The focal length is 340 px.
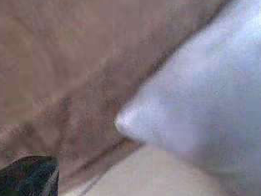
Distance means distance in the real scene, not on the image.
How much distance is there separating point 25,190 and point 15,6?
7.1 cm

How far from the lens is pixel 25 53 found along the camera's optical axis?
128 mm

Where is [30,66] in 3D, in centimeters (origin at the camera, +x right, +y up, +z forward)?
(-3.8, 1.2, 13.1)

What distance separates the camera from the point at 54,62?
5.32 inches

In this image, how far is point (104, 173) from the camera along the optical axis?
497 millimetres

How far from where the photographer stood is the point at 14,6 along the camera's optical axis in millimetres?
123

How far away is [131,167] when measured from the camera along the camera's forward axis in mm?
487

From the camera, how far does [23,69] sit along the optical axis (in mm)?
131

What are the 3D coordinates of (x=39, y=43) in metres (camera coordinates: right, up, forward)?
(-0.033, 0.020, 0.129)

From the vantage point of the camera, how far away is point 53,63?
0.14 metres

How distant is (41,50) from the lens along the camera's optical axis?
13.0cm

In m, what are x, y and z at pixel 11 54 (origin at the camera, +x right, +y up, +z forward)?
(-0.043, 0.015, 0.126)

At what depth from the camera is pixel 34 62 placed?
0.13 metres
